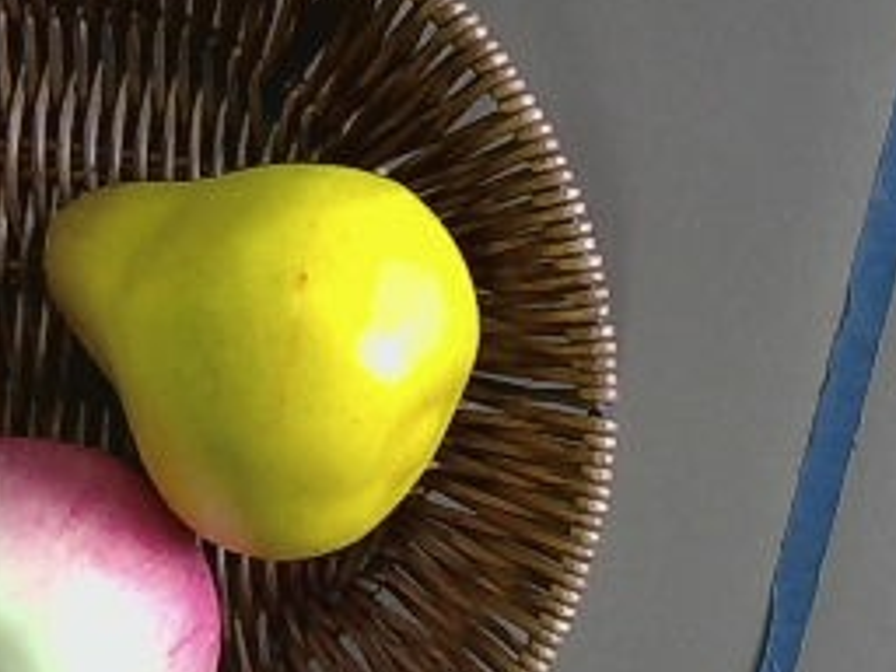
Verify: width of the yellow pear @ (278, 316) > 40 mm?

Yes.

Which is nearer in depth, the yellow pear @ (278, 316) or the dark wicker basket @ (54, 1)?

The yellow pear.

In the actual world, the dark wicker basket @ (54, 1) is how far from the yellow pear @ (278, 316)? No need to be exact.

Approx. 11 cm.

